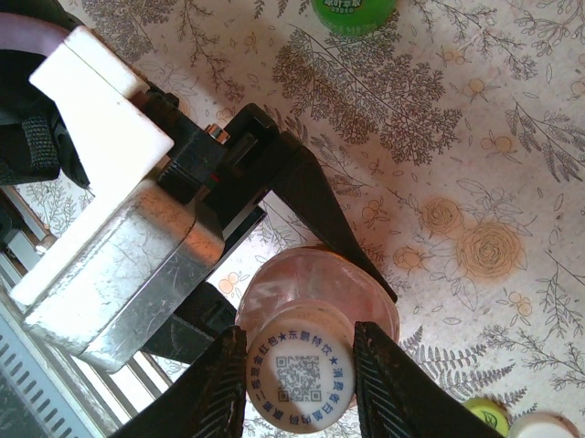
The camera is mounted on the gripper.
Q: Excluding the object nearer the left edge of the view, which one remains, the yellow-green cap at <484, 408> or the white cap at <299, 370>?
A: the yellow-green cap
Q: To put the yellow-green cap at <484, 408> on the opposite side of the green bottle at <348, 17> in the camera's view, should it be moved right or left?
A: left
